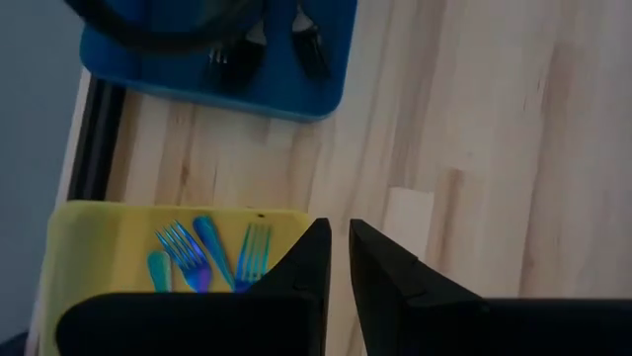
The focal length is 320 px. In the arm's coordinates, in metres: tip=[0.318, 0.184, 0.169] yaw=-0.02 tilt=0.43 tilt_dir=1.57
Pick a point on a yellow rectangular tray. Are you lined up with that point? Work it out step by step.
Yellow rectangular tray: pixel (109, 232)
Going straight down, the gripper lands at: (332, 219)
Gap right in the image ≈ -0.193 m
Gap up in the image ≈ -0.012 m
Image right, in the arm's axes = (cos(yaw), sin(yaw)) = (cos(-0.02), sin(-0.02)) = (1.000, -0.020)
Image up, in the arm's axes = (-sin(yaw), cos(yaw)) = (0.020, 1.000)
Move = gap right × image right + gap up × image up = -0.193 × (1.000, -0.020) + (-0.012) × (0.020, 1.000) = (-0.193, -0.008) m
Target = tip + move = (0.318, 0.184) + (-0.193, -0.008) = (0.125, 0.176) m
Length of the move = √((-0.193)² + (-0.008)²) = 0.193 m
Lined up (within 0.02 m)? 0.193 ≥ 0.02, so no
